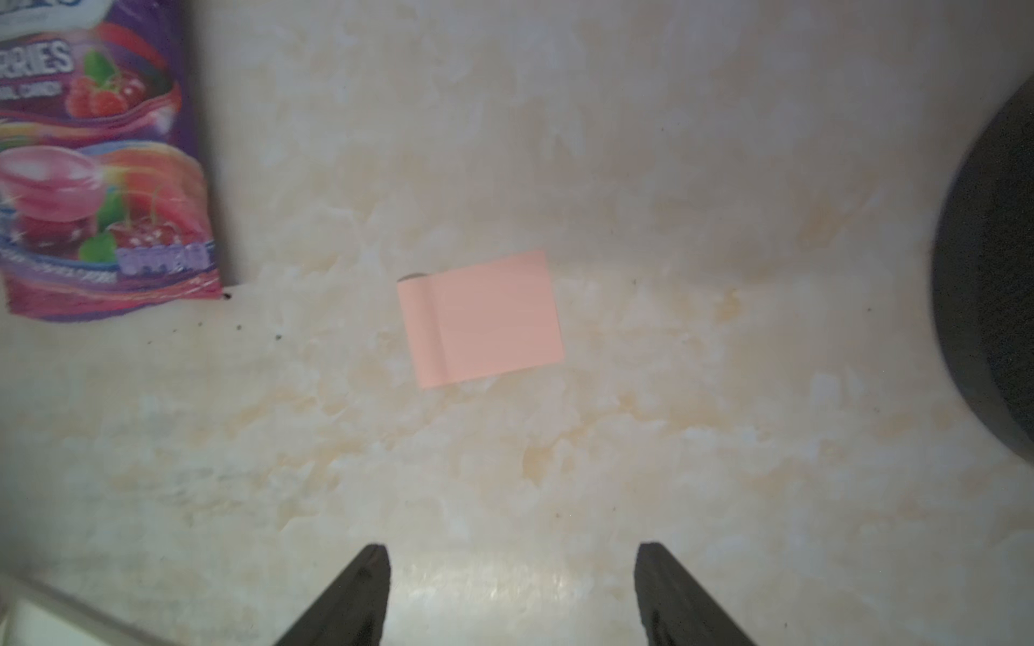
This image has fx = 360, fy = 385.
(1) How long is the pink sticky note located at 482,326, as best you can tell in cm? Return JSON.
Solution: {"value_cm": 7.8}
